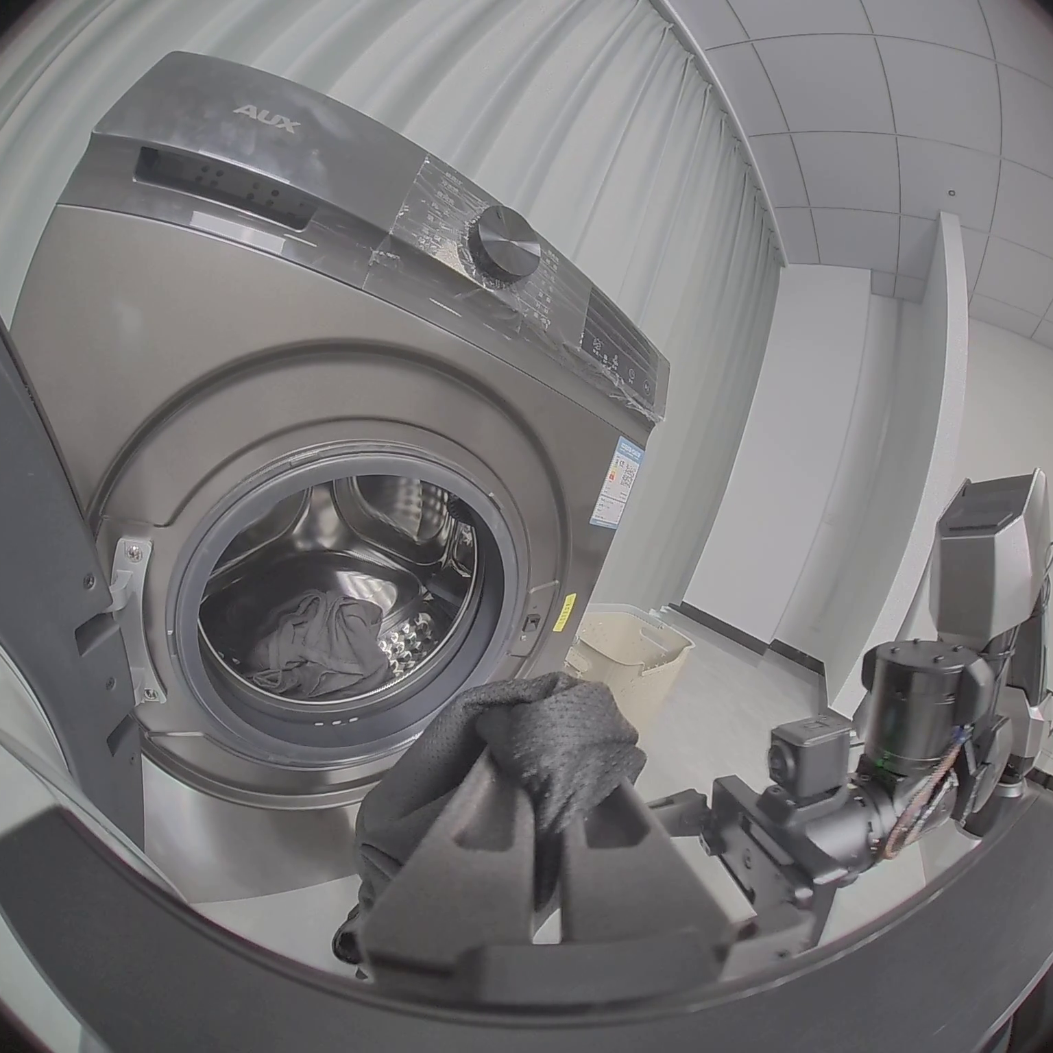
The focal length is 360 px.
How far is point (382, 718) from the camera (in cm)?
37.3
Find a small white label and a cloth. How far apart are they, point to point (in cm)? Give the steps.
Small white label: pixel (627, 458), depth ≈ 44.7 cm
Cloth: pixel (321, 645), depth ≈ 41.1 cm
Difference in the image plane ≈ 46.9 cm
Depth difference = 44.7 − 41.1 = 3.6 cm
Total distance = √(difference in the image plane² + depth difference²) = √(46.9² + 3.6²) = 47.0 cm
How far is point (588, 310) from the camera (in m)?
0.319
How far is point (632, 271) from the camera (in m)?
1.079
